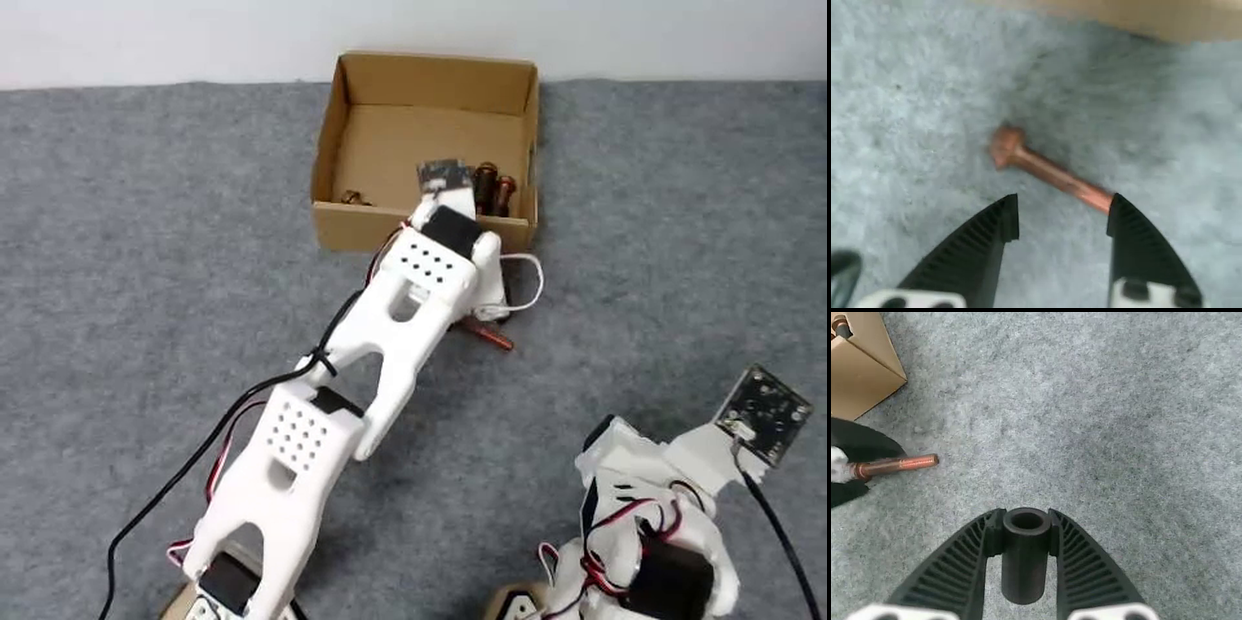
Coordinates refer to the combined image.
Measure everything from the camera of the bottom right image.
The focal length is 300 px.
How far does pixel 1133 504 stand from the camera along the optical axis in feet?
0.67

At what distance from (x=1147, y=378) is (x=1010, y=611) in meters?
0.19

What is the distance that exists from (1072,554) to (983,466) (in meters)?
0.15

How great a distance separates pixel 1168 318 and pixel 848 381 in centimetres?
25.0

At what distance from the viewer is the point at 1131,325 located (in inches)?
9.05

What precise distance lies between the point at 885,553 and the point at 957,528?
0.07 m

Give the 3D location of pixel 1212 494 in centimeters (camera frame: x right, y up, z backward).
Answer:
(10.8, -1.8, -19.1)

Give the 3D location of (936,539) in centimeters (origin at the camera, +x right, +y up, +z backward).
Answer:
(-7.7, -5.7, -23.6)

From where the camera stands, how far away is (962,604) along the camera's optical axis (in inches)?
3.24

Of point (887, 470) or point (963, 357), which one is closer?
point (887, 470)

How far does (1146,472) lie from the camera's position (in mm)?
204

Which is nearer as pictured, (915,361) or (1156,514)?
(1156,514)

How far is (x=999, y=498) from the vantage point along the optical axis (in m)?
0.23

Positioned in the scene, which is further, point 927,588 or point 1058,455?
point 1058,455

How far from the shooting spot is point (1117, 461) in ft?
0.69

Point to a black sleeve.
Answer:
[1023, 569]

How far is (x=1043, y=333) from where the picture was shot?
0.25 metres

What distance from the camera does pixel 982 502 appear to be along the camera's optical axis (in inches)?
9.14
